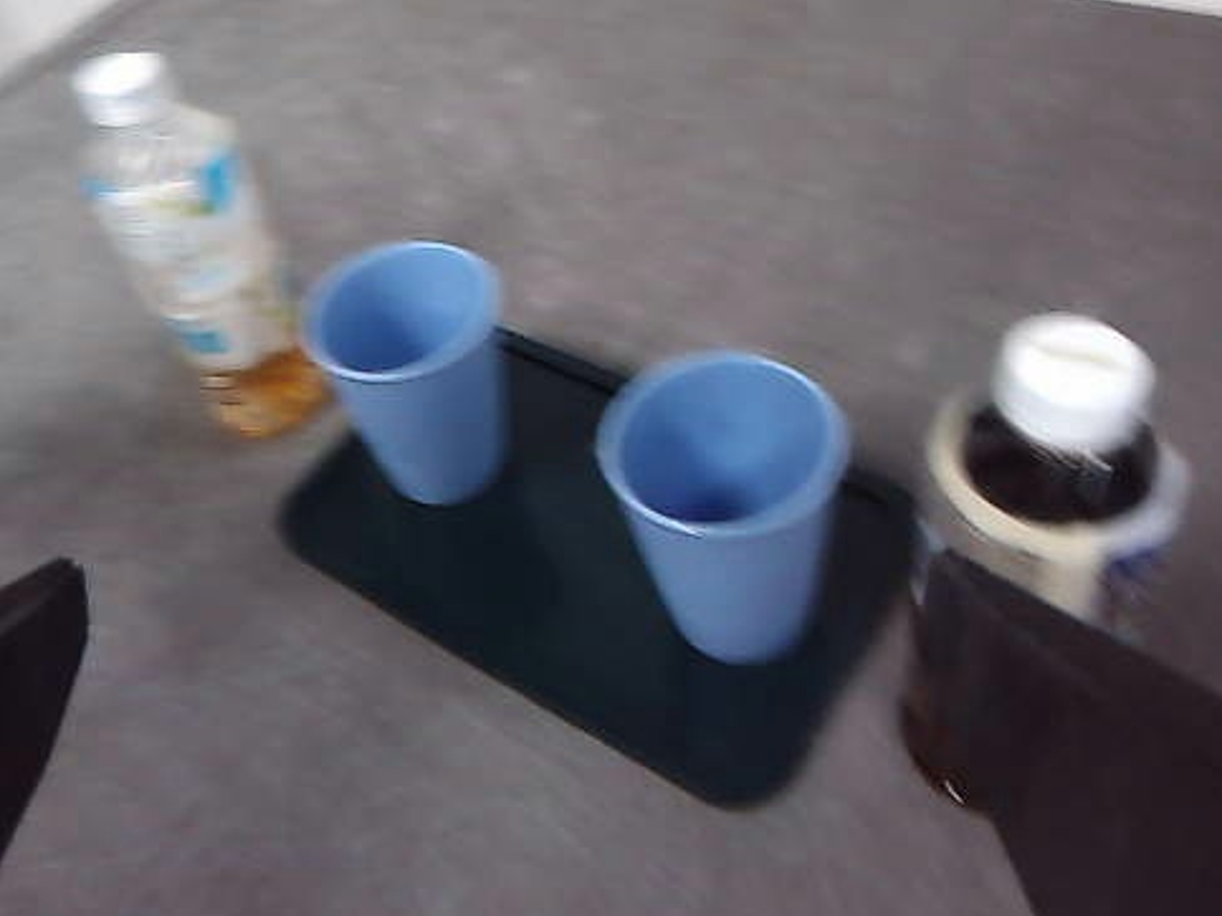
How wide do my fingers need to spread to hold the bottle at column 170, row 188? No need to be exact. 62 mm
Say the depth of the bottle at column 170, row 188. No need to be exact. 477 mm
